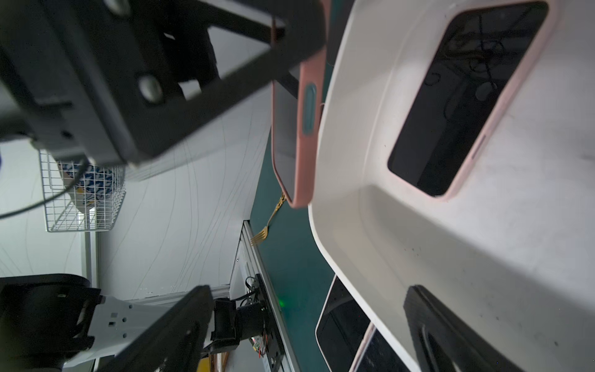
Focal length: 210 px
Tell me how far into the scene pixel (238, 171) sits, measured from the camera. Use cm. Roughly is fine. Roughly 64 centimetres.
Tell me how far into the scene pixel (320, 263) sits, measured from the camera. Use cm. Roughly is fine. Roughly 34 centimetres.
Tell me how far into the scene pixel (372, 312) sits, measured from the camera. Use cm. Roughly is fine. Roughly 16 centimetres.
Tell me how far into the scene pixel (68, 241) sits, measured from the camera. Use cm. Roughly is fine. Roughly 54 centimetres.
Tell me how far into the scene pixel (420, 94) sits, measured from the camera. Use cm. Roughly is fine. Roughly 21 centimetres.
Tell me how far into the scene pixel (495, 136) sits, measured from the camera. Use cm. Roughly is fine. Roughly 16 centimetres.
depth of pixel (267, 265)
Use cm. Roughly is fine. Roughly 52 centimetres.
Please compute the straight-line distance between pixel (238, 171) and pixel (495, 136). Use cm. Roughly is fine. Roughly 59 centimetres.
